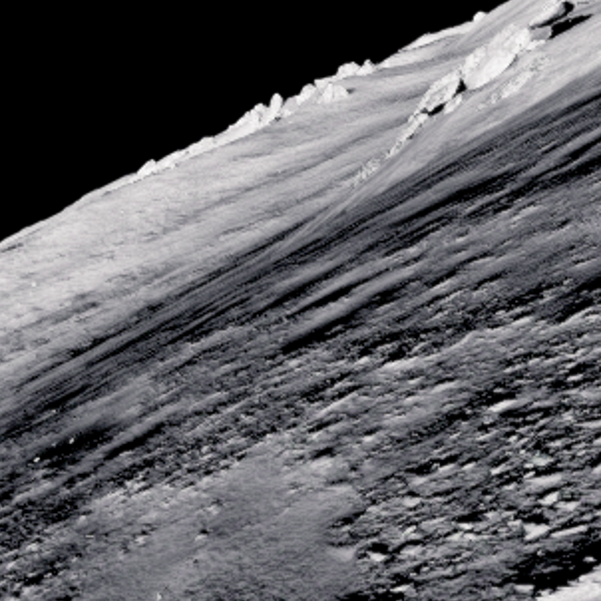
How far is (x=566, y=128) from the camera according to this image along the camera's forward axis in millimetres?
6654

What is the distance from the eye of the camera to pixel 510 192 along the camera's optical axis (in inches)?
206

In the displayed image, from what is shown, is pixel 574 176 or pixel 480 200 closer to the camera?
pixel 574 176

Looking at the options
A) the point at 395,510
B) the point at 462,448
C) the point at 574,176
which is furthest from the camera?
the point at 574,176

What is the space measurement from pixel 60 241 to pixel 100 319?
134ft

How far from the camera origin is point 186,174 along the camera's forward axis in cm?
8134

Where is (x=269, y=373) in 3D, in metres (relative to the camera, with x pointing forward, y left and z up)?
(3.79, 0.19, -0.45)

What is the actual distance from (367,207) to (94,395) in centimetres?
532

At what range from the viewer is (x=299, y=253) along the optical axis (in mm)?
9511

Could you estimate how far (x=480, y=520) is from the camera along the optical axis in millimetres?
1405

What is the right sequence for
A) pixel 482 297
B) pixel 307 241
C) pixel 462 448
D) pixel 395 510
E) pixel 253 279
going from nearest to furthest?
pixel 395 510
pixel 462 448
pixel 482 297
pixel 253 279
pixel 307 241

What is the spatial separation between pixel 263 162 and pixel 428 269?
238 ft

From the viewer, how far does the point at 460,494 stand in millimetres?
1547

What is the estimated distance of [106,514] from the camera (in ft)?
9.16

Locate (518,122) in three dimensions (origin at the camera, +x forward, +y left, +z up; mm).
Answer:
(9438, -2914, 2312)

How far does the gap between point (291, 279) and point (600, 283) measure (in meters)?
4.81

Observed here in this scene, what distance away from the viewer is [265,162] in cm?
7479

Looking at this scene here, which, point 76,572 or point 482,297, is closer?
point 76,572

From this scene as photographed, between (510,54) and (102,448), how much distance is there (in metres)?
11.2

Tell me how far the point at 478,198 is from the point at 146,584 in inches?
182

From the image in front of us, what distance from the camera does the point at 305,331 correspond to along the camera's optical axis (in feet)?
14.5

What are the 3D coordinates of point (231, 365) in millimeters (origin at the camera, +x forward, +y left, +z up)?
(4628, 514, -491)

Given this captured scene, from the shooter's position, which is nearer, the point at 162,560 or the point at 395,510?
the point at 395,510
